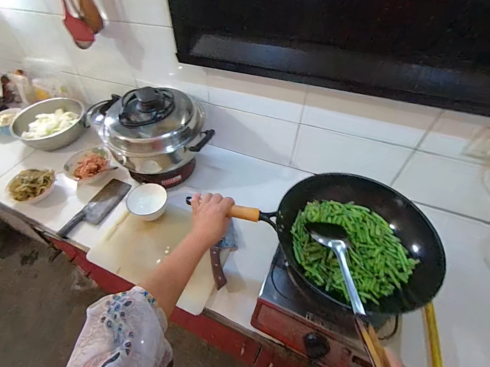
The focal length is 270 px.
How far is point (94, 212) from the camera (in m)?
0.96
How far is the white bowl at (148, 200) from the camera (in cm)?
90.7
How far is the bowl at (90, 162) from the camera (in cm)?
107.2
